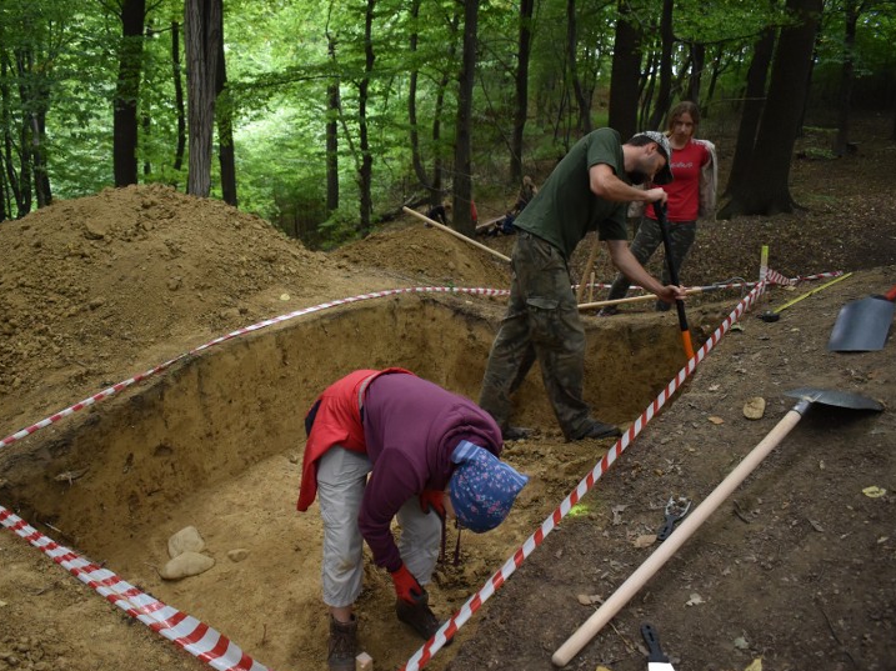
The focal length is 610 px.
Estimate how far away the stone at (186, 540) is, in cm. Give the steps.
Endpoints: (167, 547), (203, 539)
True size ≈ 29.9 cm
Size in the image = √((203 − 167)² + (547 − 539)²) = 37 px
Depth = focal length × true size / size in the image = 610 × 29.9 / 37 = 492.9 cm
